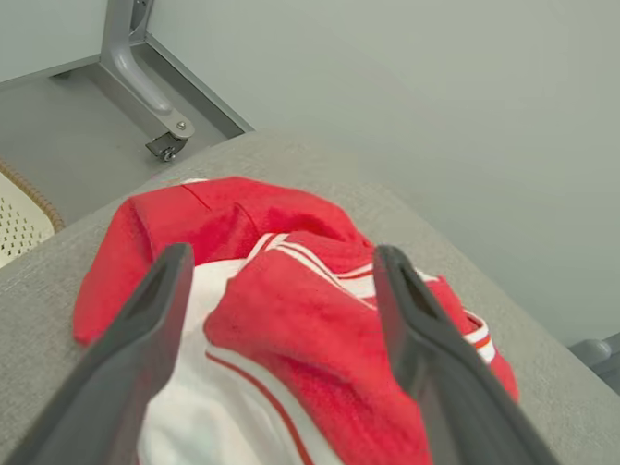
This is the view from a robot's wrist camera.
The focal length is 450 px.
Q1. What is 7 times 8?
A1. 7 times 8 is 56.

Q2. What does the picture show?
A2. Two dark gripper fingers are over a crumpled red and white garment on a grey surface, with a pale panel behind it and a grey metal leg with a caster at the upper left.

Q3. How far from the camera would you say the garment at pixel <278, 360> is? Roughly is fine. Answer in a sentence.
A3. The garment at pixel <278, 360> appears at a camera distance of 15 centimeters.

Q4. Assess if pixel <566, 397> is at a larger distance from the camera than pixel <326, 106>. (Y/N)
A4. N.

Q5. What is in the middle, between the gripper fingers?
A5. A crumpled red and white garment

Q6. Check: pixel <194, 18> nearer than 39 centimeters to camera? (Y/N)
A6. N.

